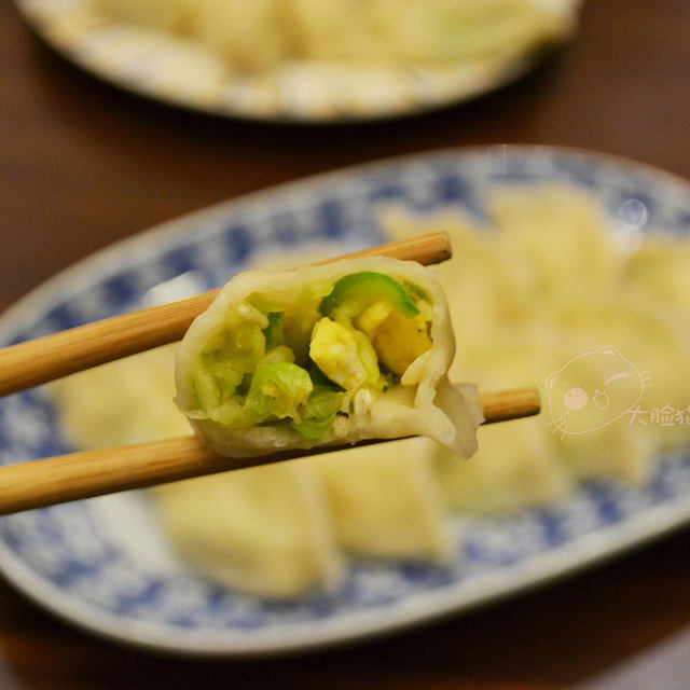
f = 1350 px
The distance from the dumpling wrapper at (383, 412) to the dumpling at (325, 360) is 1.2 centimetres.
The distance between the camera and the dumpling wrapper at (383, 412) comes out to 20.4 centimetres.
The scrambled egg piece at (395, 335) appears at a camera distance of 20.9 centimetres.
